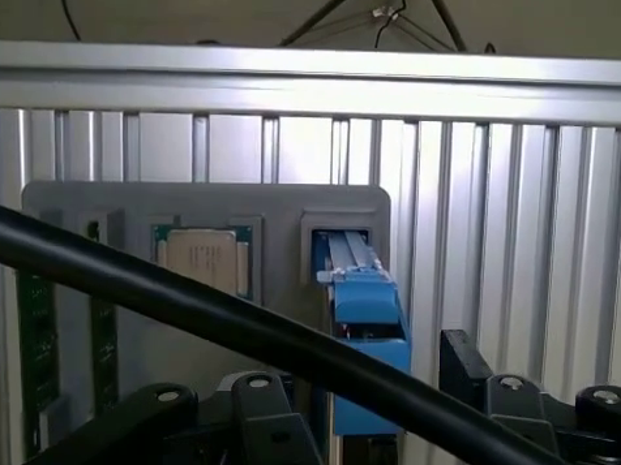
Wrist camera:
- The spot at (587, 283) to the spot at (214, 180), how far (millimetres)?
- Looks like 224 mm.
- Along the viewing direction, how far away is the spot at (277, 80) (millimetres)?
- I'd say 288 mm.
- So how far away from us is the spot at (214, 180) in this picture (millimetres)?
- Looks like 291 mm.
